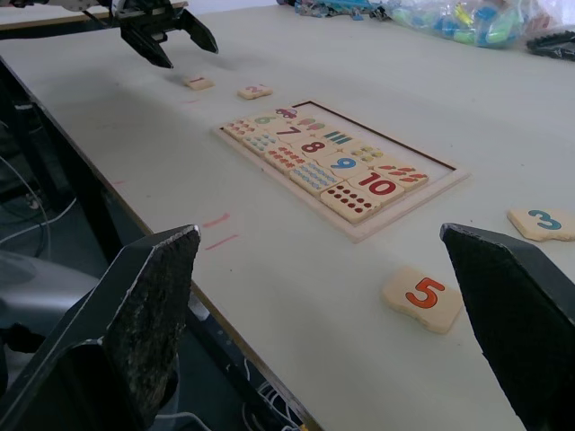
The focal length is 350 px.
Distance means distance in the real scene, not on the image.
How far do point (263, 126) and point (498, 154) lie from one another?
0.692 ft

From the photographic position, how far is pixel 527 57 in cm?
53.1

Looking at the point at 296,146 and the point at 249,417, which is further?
the point at 249,417

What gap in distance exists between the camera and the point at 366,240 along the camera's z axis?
0.222 m

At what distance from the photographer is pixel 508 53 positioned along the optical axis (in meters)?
0.546

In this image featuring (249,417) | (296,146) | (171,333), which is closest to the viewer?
(171,333)

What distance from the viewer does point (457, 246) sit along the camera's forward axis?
9.2 centimetres

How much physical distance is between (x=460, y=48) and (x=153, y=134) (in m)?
0.509

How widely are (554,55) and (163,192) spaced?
23.37 inches

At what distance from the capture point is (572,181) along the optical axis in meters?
0.267

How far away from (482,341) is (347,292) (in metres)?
0.108

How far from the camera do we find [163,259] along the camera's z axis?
77mm

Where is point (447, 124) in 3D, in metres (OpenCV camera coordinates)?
(0.161, -0.089, 0.350)

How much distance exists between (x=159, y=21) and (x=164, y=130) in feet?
0.657

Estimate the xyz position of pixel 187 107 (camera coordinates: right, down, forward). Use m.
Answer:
(-0.112, -0.119, 0.394)

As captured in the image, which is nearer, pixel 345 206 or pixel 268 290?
pixel 268 290

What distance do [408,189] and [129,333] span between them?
232 mm

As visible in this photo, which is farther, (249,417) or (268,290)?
(249,417)

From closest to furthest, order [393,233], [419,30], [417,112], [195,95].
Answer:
1. [393,233]
2. [417,112]
3. [195,95]
4. [419,30]

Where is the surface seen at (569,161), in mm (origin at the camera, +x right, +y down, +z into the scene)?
(236, -44, 291)

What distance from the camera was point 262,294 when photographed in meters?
0.190

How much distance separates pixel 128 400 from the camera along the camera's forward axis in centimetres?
6.0

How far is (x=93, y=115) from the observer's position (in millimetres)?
380
